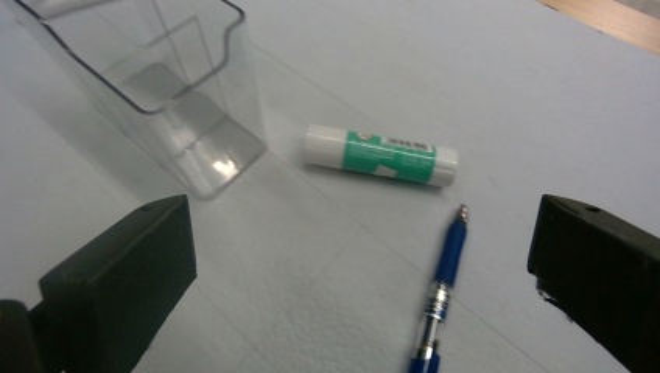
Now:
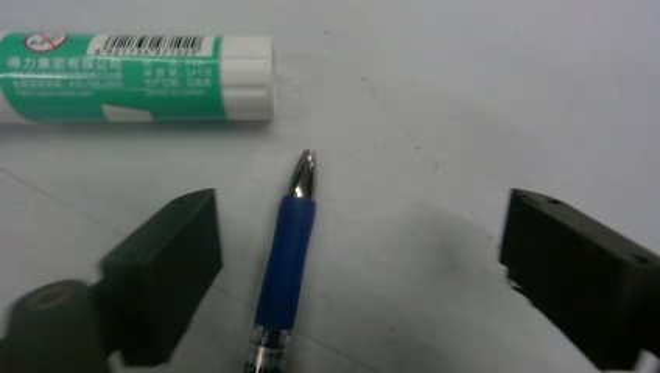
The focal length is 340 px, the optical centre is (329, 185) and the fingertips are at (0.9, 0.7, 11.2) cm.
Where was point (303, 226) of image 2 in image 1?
[460, 238]
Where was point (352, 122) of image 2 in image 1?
[484, 196]
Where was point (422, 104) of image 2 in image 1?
[521, 195]
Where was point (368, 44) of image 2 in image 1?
[492, 161]
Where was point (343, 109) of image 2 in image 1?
[479, 189]
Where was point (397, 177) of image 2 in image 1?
[508, 229]
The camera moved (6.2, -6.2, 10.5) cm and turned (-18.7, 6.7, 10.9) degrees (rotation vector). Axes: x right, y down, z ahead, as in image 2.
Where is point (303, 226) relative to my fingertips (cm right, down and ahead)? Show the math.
Same point in image 1: (460, 238)
Lens distortion: small
Corrected for the turn = (460, 238) rotated by (18.7, -6.7, -10.9) degrees = (414, 105)
Shift in y = 105 - 226 = -121 px
Pixels from centre = 105 - 185 = -80 px
Depth = (focal length × move down - pixels from centre × move ahead) / shift = (340 × (-6.2) - (-80) × 10.5) / (-121) = (-2108 - (-840)) / (-121) = -1268 / (-121) = 10.5 cm
Right of the camera = (x - centre x) × depth / focal length = (303 - 329) × 10.5 / 340 = -0.8 cm
Down from the camera = (y - centre y) × depth / focal length = (226 - 185) × 10.5 / 340 = 1.3 cm
Offset = (right, down, depth) - fingertips = (-0.8, 1.3, 10.5) - (0.9, 0.7, 11.2) = (-1.7, 0.6, -0.7) cm
Would the fingertips close on that exact spot? yes
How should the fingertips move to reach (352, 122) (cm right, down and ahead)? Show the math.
Same point in image 1: (484, 196)
Lens distortion: small
Corrected for the turn = (484, 196) rotated by (18.7, -6.7, -10.9) degrees = (434, 58)
Shift in x = 434 - 352 = 82 px
Pixels from centre = 434 - 329 = 105 px
Depth = (focal length × move right - pixels from centre × move ahead) / shift = (340 × 6.2 - 105 × 10.5) / 82 = (2108 - 1102.5) / 82 = 1005.5 / 82 = 12.3 cm
Right of the camera = (x - centre x) × depth / focal length = (352 - 329) × 12.3 / 340 = 0.8 cm
Down from the camera = (y - centre y) × depth / focal length = (122 - 185) × 12.3 / 340 = -2.3 cm
Offset = (right, down, depth) - fingertips = (0.8, -2.3, 12.3) - (0.9, 0.7, 11.2) = (-0.1, -3.0, 1.1) cm
Would the fingertips close on that exact spot? no
